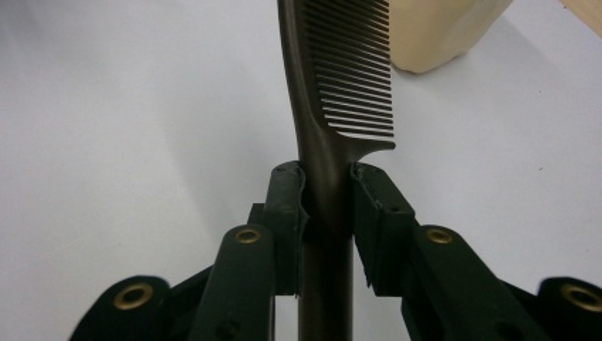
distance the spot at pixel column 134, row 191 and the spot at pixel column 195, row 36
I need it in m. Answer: 0.128 m
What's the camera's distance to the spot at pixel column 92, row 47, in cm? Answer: 22.7 cm
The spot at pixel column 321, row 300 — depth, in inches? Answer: 3.6 in
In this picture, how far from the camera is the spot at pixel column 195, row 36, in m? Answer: 0.238 m
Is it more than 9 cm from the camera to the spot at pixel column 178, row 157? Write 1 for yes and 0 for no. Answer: 1
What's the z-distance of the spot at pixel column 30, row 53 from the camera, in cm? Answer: 22.0 cm
